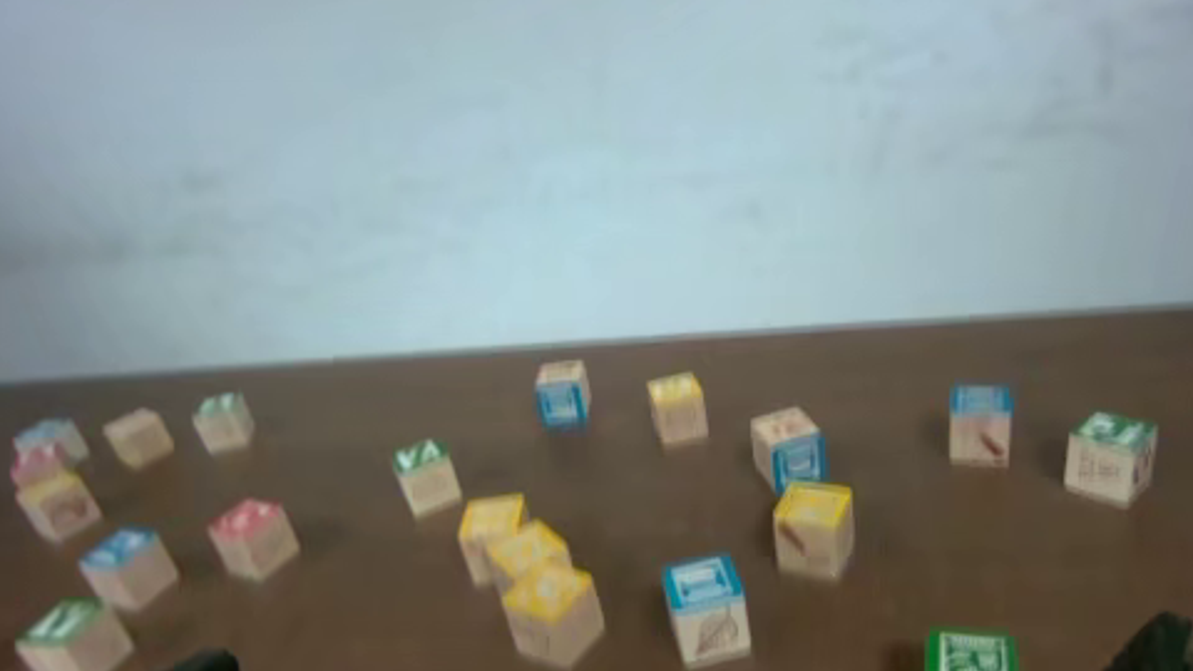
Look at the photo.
**Reading the image from its left edge, does the cube at (1112, 446) come later than the partly cropped yellow block at (813, 515)?**
yes

**If the partly cropped yellow block at (813, 515) were packed so it is in the same image column as the cube at (1112, 446), would that mean pushing it right?**
yes

